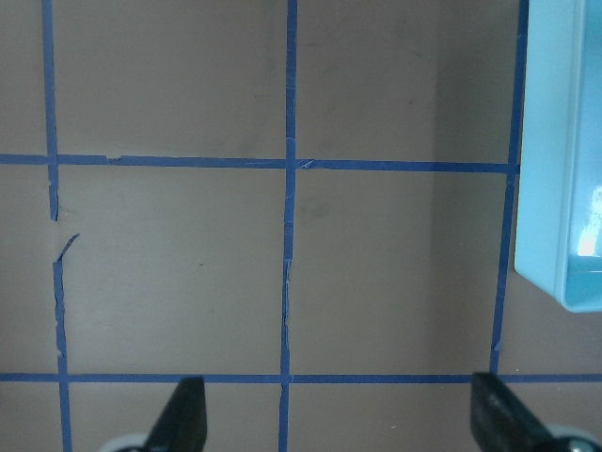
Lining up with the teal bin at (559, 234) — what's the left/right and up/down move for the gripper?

22.2 centimeters to the right, 2.3 centimeters up

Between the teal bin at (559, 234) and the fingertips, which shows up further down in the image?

the fingertips

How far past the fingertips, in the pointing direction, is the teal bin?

around 24.4 centimeters

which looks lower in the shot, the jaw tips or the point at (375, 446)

the point at (375, 446)

